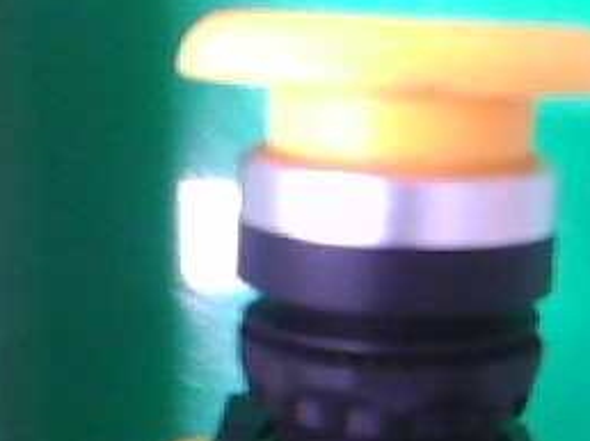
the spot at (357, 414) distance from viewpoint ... 9 centimetres
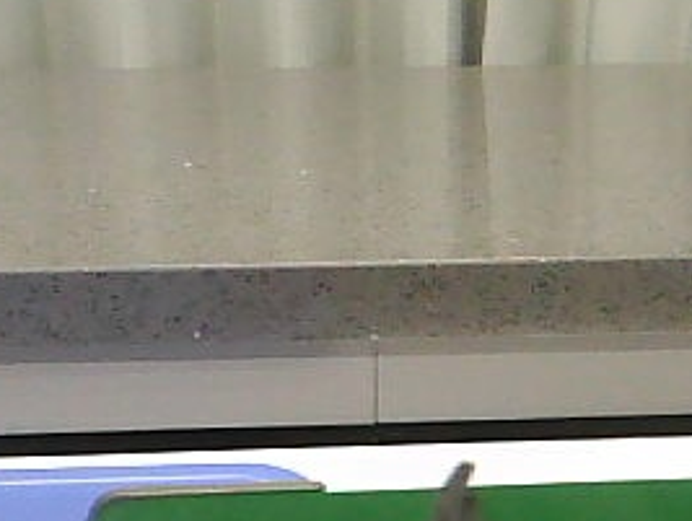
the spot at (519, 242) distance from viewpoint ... 63 centimetres
